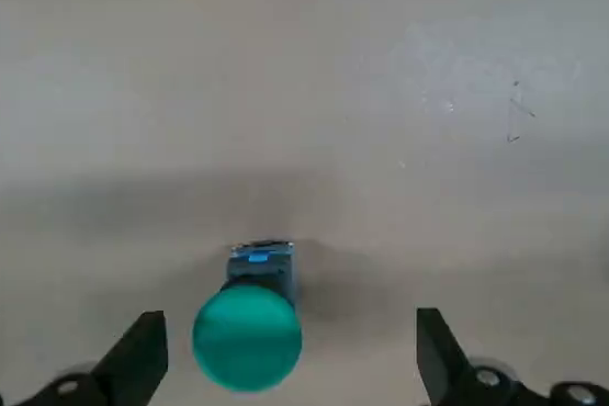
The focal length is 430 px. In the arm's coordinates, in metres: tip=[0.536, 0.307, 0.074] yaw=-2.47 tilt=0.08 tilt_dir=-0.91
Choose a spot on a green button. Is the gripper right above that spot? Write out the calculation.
Green button: pixel (247, 330)
Spot straight below the gripper: (295, 312)
Error right in the image ≈ -0.017 m
Error up in the image ≈ -0.005 m
Image right, in the arm's axes = (cos(yaw), sin(yaw)) = (cos(-2.47), sin(-2.47)) = (-0.783, -0.622)
Image up, in the arm's axes = (-sin(yaw), cos(yaw)) = (0.622, -0.783)
Move = error right · image right + error up · image up = -0.017 · (-0.783, -0.622) + (-0.005) · (0.622, -0.783) = (0.010, 0.014) m
Target = tip + move = (0.536, 0.307) + (0.010, 0.014) = (0.546, 0.321) m
Length of the move = √(0.010² + 0.014²) = 0.017 m
Lined up (within 0.02 m)? 0.017 < 0.02, so yes
